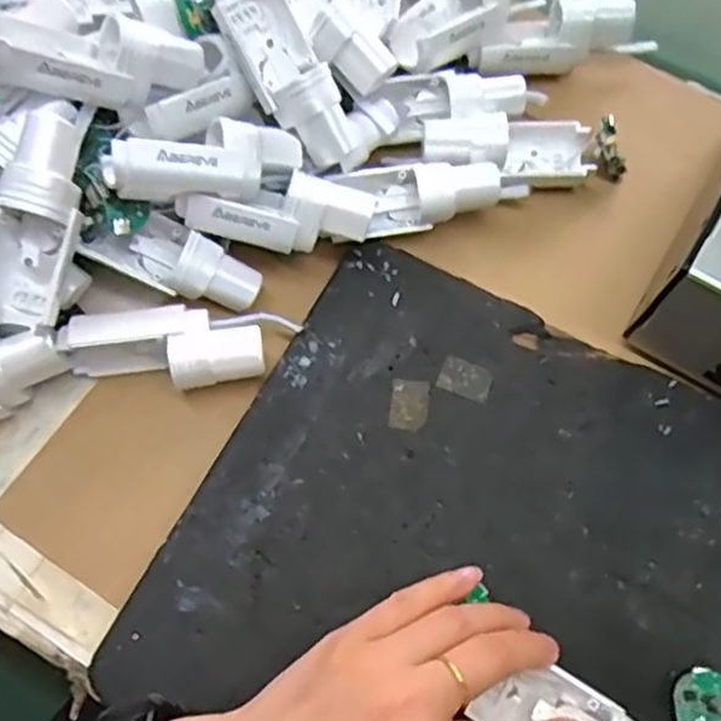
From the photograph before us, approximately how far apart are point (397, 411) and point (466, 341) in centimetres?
5.1

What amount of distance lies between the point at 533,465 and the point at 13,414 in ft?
0.815

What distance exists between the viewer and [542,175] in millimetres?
400

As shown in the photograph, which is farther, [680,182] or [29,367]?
[680,182]

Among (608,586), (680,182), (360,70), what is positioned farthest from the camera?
(680,182)

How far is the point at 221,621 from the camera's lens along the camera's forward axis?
1.042 ft

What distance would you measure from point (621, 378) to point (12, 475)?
0.968ft

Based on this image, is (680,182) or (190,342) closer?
(190,342)

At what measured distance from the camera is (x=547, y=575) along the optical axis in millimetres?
325

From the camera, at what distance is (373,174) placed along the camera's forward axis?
1.261ft

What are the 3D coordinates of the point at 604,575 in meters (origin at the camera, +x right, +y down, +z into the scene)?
(0.107, 0.094, 0.327)

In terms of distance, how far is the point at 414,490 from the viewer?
1.114 feet

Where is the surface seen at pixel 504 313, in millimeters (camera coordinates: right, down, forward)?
(73, -24, 375)

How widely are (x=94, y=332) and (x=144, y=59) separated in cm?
12.4

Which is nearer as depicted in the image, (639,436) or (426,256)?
(639,436)

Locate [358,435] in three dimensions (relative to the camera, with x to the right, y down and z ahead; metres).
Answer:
(-0.001, 0.035, 0.348)

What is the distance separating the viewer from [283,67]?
36.0 cm

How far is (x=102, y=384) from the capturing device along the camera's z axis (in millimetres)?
363

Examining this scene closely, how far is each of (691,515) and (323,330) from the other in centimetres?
19.1

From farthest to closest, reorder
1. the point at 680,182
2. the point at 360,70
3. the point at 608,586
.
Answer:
the point at 680,182
the point at 360,70
the point at 608,586

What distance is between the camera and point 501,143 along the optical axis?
0.378 meters

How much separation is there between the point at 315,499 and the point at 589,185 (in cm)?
23.5

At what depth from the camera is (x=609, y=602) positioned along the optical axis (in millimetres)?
324
